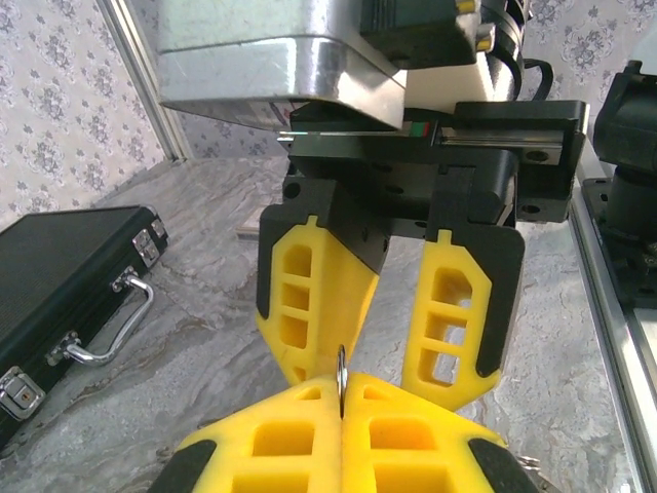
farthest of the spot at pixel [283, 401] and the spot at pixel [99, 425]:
The spot at pixel [99, 425]
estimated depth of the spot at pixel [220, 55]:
0.073 m
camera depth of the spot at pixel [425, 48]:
0.077 m
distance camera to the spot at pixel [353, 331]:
0.153 m
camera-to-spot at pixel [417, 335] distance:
0.113 m
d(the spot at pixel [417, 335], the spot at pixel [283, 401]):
0.049 m
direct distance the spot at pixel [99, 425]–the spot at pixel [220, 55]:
0.348 m
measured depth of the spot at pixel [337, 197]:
0.132 m
